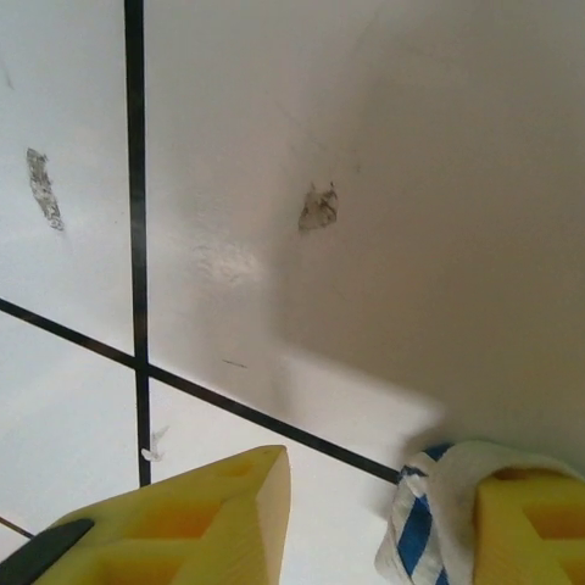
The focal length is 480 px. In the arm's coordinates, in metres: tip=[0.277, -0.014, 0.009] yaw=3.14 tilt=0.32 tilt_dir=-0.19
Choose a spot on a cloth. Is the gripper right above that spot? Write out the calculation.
Cloth: at (428, 547)
Where the gripper would land: (378, 455)
Offset right in the image ≈ 0.013 m
Offset up in the image ≈ -0.015 m
Image right, in the arm's axes = (cos(yaw), sin(yaw)) = (cos(3.14), sin(3.14)) = (-1.000, 0.002)
Image up, in the arm's axes = (-sin(yaw), cos(yaw)) = (-0.002, -1.000)
Move = offset right × image right + offset up × image up = 0.013 × (-1.000, 0.002) + (-0.015) × (-0.002, -1.000) = (-0.013, 0.015) m
New position = tip + move = (0.277, -0.014) + (-0.013, 0.015) = (0.264, 0.001) m
Distance to move = √((-0.013)² + 0.015²) = 0.01985 m
Lined up (within 0.02 m)? 0.01985 < 0.02, so yes
